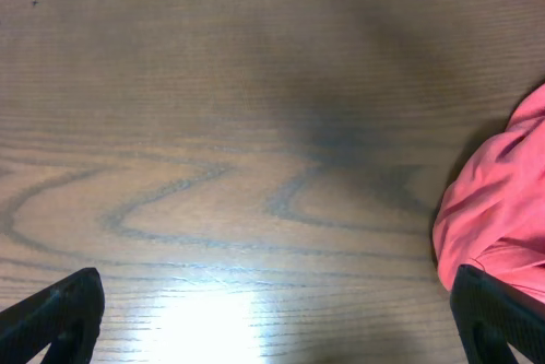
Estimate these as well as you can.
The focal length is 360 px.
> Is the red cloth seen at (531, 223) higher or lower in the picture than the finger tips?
higher
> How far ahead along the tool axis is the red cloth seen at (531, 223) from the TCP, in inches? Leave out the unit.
6.4
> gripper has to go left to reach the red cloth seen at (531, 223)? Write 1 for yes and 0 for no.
0
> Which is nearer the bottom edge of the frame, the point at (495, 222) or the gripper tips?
the gripper tips
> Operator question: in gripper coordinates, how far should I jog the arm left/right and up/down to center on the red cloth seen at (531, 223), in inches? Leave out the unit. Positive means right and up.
7.9, -3.3
